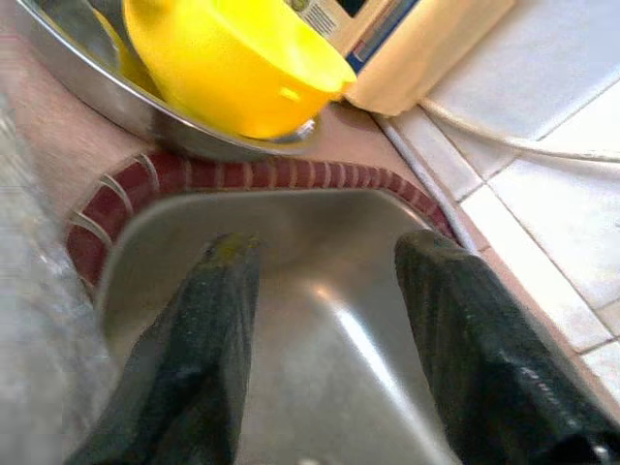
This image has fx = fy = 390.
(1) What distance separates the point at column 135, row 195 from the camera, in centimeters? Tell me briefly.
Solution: I'd say 15.3 centimetres.
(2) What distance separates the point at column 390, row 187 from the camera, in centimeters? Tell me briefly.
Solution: I'd say 35.2 centimetres.
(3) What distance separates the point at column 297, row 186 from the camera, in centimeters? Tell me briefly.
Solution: I'd say 25.2 centimetres.
